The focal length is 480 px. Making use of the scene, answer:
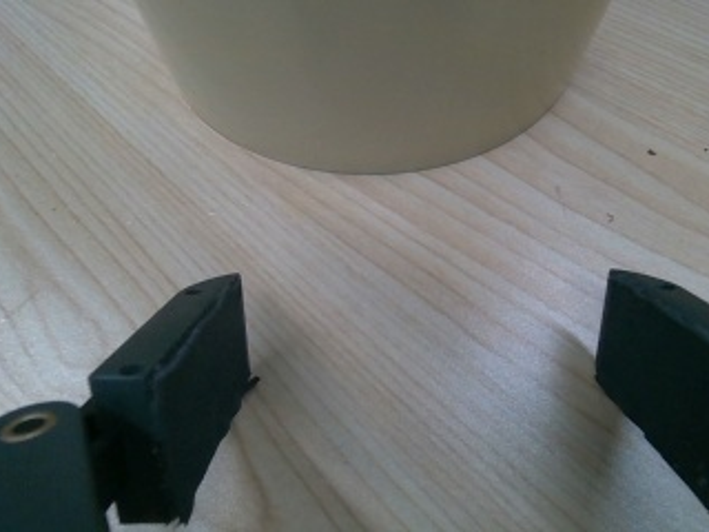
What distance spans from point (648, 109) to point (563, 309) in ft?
0.243

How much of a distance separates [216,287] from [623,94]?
0.131 meters

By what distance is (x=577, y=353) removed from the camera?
3.99 inches

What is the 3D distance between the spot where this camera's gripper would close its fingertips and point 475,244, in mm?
19

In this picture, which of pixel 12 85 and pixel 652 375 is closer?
pixel 652 375

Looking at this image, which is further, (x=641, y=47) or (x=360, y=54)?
(x=641, y=47)

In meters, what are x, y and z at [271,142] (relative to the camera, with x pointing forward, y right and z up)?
(0.127, -0.022, 0.032)

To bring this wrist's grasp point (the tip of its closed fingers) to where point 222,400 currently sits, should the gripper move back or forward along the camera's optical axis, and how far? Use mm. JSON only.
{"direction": "back", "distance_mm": 33}

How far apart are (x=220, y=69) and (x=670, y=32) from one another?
0.145 metres

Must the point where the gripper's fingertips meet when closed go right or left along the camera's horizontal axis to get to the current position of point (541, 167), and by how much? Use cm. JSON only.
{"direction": "right", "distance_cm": 3.5}

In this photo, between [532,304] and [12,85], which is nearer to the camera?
[532,304]

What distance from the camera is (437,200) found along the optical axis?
0.124m

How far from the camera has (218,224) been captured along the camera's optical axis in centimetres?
12.3

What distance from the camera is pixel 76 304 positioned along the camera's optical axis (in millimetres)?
114

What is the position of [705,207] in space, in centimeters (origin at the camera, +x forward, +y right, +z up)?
(11.8, 9.0, 1.5)

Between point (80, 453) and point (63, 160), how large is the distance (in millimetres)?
110

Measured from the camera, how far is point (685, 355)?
2.52 inches

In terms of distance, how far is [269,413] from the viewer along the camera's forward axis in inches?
3.91

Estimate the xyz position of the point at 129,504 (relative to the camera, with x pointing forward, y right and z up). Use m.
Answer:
(0.062, -0.028, -0.030)

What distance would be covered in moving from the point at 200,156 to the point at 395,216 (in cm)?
5.7

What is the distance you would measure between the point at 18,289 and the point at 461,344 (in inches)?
4.08

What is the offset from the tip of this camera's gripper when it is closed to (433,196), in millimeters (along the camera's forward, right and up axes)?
(13, 5, 25)

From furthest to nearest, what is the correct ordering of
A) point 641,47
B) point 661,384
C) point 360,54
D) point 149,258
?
point 641,47, point 149,258, point 360,54, point 661,384

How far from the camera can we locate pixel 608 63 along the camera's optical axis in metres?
0.147

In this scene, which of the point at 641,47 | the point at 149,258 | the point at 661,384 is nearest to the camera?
the point at 661,384

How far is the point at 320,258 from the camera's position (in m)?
0.117

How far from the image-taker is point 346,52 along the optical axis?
0.321 feet
